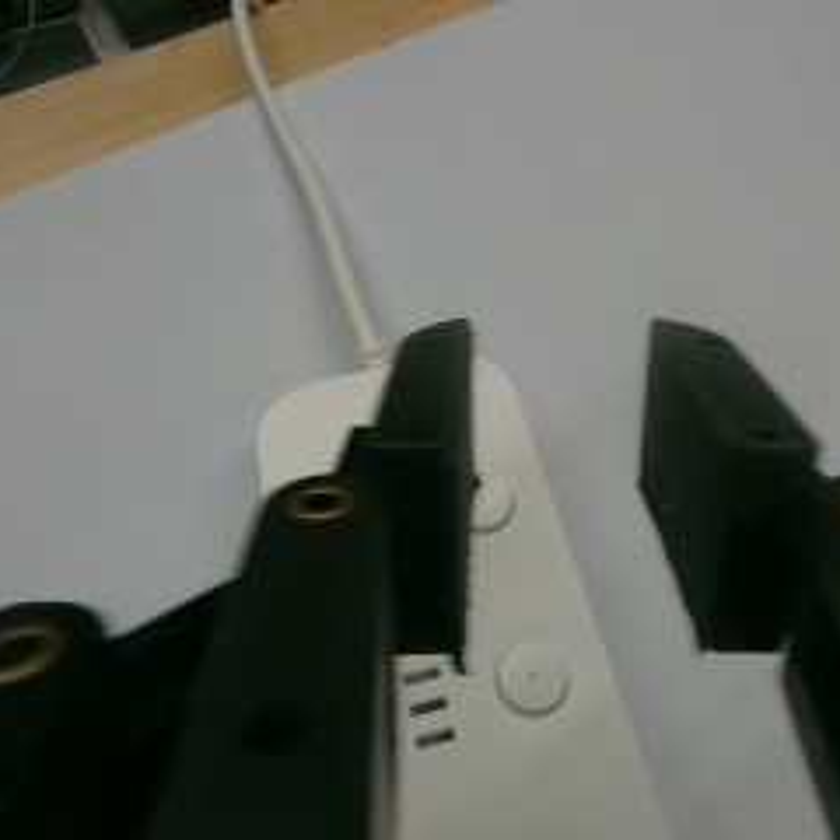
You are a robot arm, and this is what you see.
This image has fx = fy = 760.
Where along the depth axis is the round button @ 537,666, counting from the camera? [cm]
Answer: 16 cm from the camera.
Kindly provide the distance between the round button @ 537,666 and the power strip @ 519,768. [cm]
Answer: About 2 cm, straight-line.
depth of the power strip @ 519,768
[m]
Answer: That's 0.15 m.
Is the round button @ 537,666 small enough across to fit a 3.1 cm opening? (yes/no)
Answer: Yes
